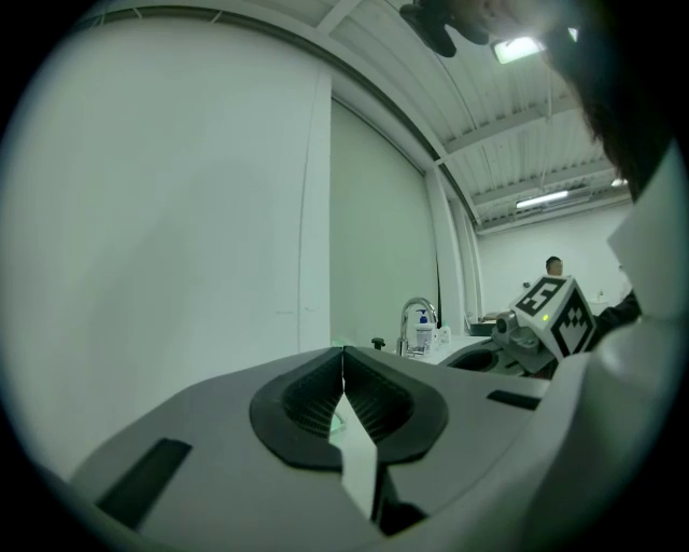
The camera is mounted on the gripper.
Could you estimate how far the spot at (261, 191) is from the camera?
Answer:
37.0 cm
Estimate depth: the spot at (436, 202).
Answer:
164.9 cm
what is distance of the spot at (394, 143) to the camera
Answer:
134.0 cm
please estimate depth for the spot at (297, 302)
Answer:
39.8 cm
